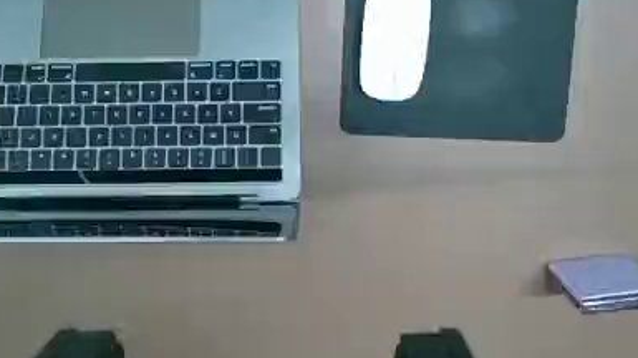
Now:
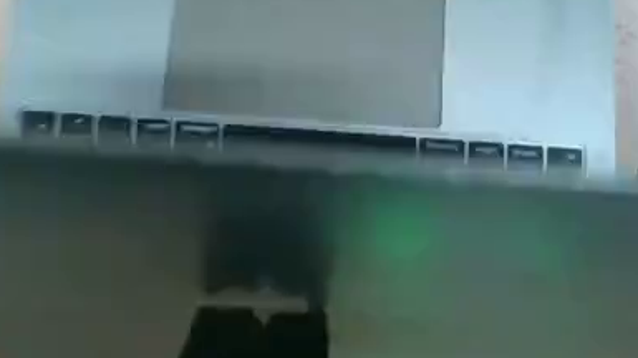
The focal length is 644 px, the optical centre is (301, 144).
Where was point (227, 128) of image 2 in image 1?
[78, 66]
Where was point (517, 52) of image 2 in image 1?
[242, 8]
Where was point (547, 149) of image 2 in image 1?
[260, 62]
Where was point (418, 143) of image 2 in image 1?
[186, 65]
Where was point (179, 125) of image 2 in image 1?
[50, 66]
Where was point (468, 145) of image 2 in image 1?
[215, 63]
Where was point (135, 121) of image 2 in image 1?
[25, 66]
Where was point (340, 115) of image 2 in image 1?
[141, 53]
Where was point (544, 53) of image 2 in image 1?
[258, 8]
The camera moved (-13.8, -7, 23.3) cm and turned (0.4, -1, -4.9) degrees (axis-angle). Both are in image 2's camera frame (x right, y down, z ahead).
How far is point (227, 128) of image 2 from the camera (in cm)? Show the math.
Same point in image 1: (78, 66)
Lens distortion: small
With the camera's turn undone = (78, 66) rotated by (-0.4, 1, 4.9) degrees = (98, 53)
Disparity in x = 98 - 227 = -129 px
Pixels from centre = 98 - 301 = -203 px
Depth = (focal length · move right - pixels from centre · move ahead) / disparity = (644 · (-13.8) - (-203) · 23.3) / (-129) = (-8887.2 - (-4729.9)) / (-129) = -4157.3 / (-129) = 32.2 cm
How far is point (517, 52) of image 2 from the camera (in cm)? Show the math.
Same point in image 1: (242, 8)
Lens distortion: small
With the camera's turn undone = (242, 8) rotated by (-0.4, 1, 4.9) degrees = (265, 9)
Disparity in x = 265 - 517 = -252 px
Pixels from centre = 265 - 301 = -36 px
Depth = (focal length · move right - pixels from centre · move ahead) / disparity = (644 · (-13.8) - (-36) · 23.3) / (-252) = (-8887.2 - (-838.8)) / (-252) = -8048.4 / (-252) = 31.9 cm
